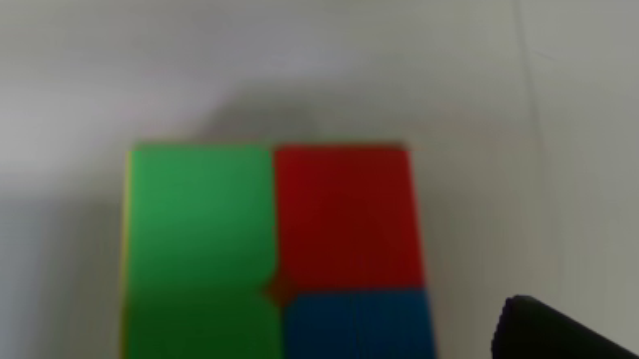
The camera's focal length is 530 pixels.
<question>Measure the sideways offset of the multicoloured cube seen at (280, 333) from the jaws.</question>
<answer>right: 0.006m</answer>
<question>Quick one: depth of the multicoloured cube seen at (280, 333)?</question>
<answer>0.085m</answer>
